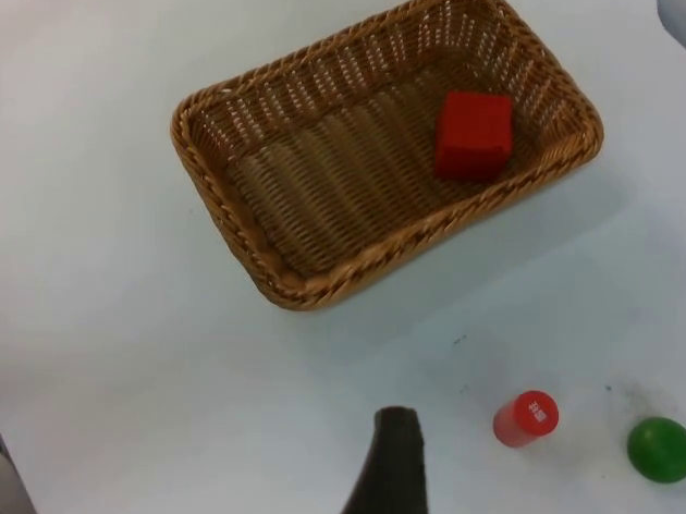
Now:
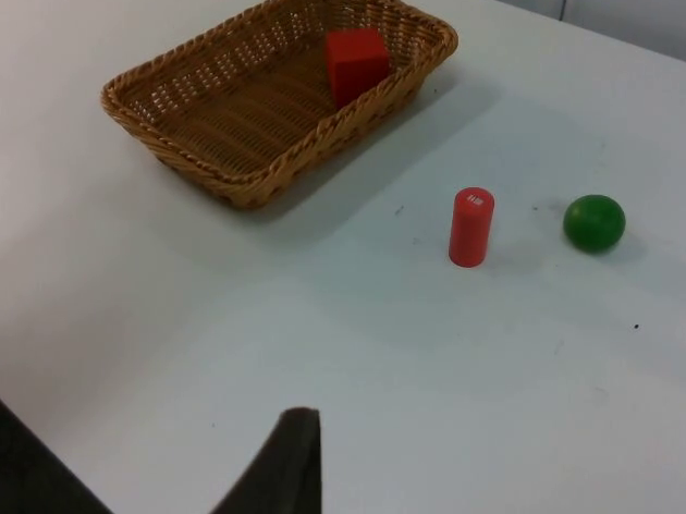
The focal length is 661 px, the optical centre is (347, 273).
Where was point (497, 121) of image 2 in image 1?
[612, 242]
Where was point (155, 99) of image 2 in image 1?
[234, 118]
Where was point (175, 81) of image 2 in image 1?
[262, 100]
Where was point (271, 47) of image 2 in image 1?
[384, 64]
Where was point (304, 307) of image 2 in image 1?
[323, 439]
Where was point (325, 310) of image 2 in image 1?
[343, 451]
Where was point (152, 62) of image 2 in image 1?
[240, 79]
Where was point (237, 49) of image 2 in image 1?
[344, 66]
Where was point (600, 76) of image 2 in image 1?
out of view
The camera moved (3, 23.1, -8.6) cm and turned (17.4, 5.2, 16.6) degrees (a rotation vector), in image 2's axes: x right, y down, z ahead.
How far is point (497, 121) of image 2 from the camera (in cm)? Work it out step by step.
Match in image 1: (612, 242)
Lens distortion: small
Corrected for the turn = (612, 242) rotated by (-17.4, -5.2, -16.6) degrees = (558, 375)
Parallax in y = 375 - 121 = 254 px
Pixels from centre = 375 - 273 = 102 px
Depth = (focal length · move down - pixels from centre · move ahead) / parallax = (661 · 23.1 - 102 · (-8.6)) / 254 = (15269.1 - (-877.2)) / 254 = 16146.3 / 254 = 63.6 cm
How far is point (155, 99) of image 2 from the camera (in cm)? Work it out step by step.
Match in image 1: (234, 118)
Lens distortion: small
Corrected for the turn = (234, 118) rotated by (-17.4, -5.2, -16.6) degrees = (163, 365)
Parallax in y = 365 - 99 = 266 px
Pixels from centre = 365 - 273 = 92 px
Depth = (focal length · move down - pixels from centre · move ahead) / parallax = (661 · 23.1 - 92 · (-8.6)) / 266 = (15269.1 - (-791.2)) / 266 = 16060.3 / 266 = 60.4 cm
